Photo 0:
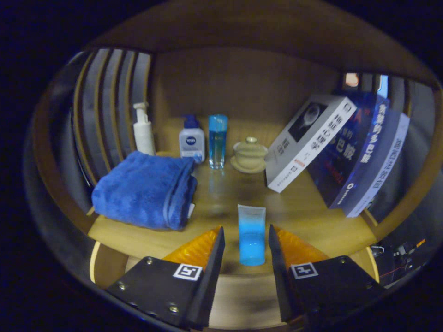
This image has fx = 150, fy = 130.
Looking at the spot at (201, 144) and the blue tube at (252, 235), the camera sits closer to the blue tube at (252, 235).
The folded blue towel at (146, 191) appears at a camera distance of 20 cm.
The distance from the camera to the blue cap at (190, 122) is 33 cm.
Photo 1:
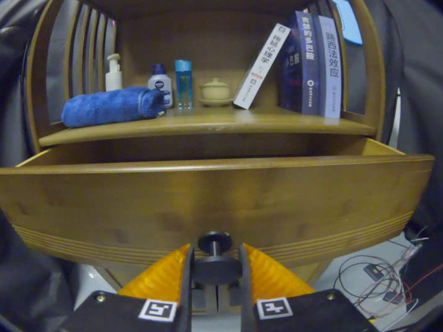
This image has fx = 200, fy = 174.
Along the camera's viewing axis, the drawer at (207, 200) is 14 cm out.
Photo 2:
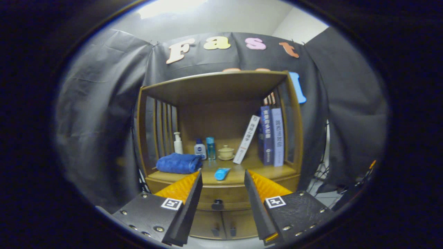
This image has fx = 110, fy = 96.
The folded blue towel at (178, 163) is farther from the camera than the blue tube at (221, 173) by 6 cm.
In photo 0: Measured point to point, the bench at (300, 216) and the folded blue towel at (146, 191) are 26 cm apart.
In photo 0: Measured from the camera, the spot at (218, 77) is 32 cm away.
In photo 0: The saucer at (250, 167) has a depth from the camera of 34 cm.
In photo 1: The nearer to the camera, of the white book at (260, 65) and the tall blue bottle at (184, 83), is the white book.
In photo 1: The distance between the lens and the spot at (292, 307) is 6 cm.
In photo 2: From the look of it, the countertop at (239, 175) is 36 cm from the camera.
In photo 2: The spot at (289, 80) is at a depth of 33 cm.
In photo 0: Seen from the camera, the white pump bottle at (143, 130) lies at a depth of 31 cm.
